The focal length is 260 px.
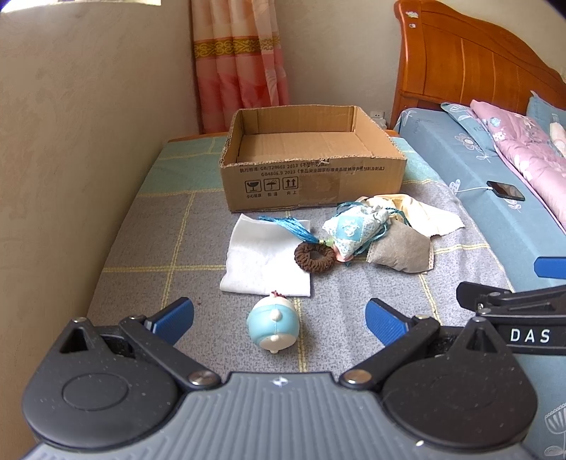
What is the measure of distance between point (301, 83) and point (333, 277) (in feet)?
3.986

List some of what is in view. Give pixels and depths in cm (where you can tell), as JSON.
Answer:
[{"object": "brown woven ring", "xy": [314, 258]}, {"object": "pale blue patterned pouch", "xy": [350, 232], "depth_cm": 28.5}, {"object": "grey pouch", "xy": [402, 253], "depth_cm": 28.0}, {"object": "folded white napkin", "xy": [264, 262], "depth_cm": 30.2}, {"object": "small blue-and-white round toy", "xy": [273, 327], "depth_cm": 20.7}, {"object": "open cardboard box", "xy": [311, 177], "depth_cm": 33.7}]

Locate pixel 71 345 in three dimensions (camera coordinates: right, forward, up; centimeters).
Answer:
(-7.4, 6.6, -3.8)

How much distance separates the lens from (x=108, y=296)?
0.906 feet

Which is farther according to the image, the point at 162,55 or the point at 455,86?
the point at 455,86

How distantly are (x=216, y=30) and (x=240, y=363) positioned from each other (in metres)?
0.946

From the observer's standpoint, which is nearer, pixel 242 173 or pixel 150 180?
pixel 242 173

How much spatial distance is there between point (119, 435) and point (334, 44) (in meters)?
1.441

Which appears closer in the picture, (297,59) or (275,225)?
(275,225)

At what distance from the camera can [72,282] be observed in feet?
0.829

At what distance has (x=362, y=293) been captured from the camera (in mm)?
275

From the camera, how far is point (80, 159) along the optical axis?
0.890 feet

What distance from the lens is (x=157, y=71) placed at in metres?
0.492

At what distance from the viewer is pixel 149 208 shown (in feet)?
1.275

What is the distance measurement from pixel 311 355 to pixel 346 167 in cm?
23.2

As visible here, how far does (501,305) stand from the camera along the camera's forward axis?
10.1cm

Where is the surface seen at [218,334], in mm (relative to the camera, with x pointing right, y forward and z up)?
(-61, 247, -97)

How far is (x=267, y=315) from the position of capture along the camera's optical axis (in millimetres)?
213
